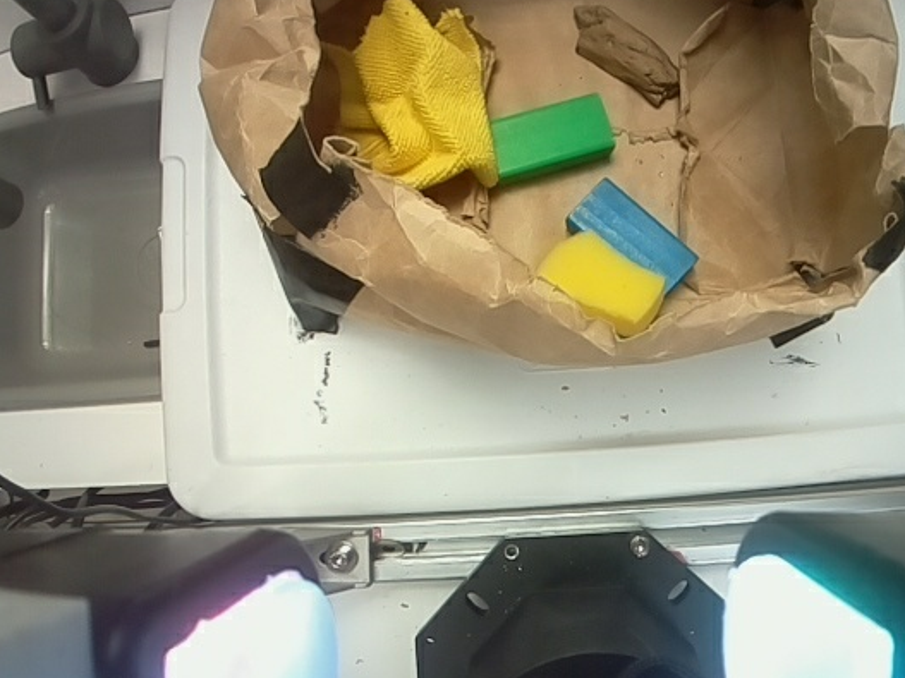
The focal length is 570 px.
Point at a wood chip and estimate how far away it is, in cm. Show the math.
Location: (624, 48)
Edge pixels: (574, 18), (679, 90)
Span in the image = √((679 - 574)² + (90 - 18)²) = 127 px
Real span ≈ 6.7 cm
Depth = focal length · real span / span in the image = 570 · 6.7 / 127 = 30.1 cm
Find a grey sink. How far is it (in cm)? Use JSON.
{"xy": [72, 273], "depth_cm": 37.9}
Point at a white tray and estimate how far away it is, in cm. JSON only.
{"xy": [552, 419], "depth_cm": 28.4}
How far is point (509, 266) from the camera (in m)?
0.16
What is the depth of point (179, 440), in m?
0.28
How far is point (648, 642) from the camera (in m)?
0.21
